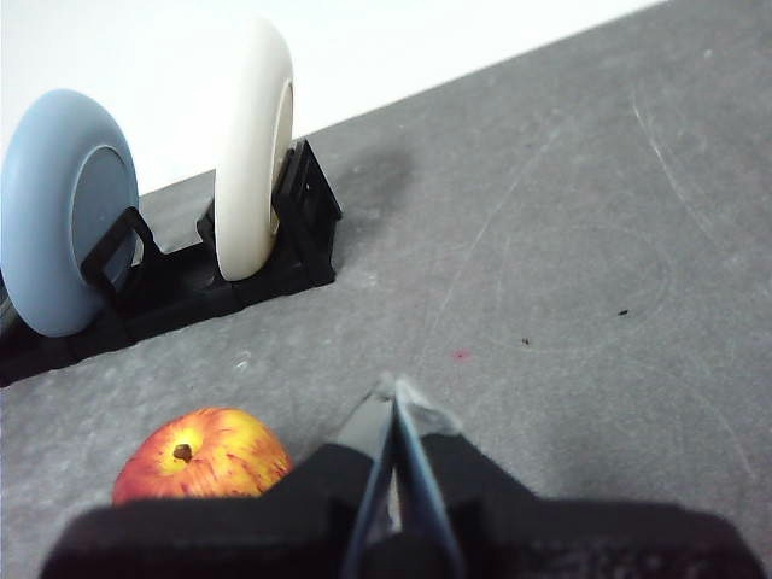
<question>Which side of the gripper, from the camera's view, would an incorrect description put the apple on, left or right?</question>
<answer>right</answer>
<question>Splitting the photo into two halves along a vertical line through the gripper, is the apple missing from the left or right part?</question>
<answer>right</answer>
